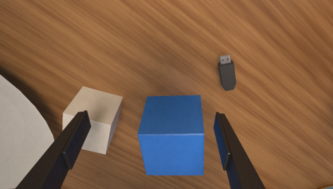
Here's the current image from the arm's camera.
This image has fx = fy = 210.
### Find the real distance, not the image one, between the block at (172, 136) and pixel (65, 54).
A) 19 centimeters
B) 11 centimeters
B

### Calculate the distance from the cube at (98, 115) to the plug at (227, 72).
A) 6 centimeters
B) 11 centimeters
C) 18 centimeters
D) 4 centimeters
B

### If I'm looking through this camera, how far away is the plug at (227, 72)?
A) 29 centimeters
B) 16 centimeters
B

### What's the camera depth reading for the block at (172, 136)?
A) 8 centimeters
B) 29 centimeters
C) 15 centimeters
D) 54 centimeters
C

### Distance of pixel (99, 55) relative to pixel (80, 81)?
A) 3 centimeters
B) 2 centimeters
A

